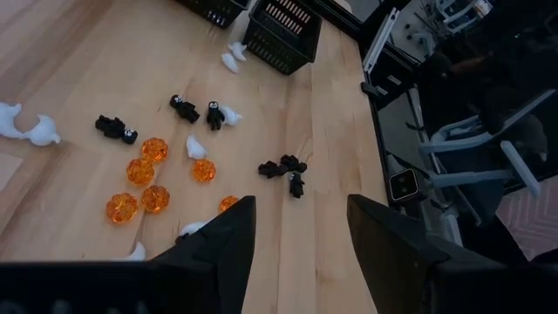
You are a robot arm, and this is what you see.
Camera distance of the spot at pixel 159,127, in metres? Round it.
0.29 metres
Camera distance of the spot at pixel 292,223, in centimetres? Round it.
32 centimetres
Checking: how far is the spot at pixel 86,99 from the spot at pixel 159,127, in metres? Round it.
0.07 metres
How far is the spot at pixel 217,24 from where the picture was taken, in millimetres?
412 millimetres
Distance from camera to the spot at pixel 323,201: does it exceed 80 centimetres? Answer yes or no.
No
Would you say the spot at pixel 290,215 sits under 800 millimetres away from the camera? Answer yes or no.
Yes
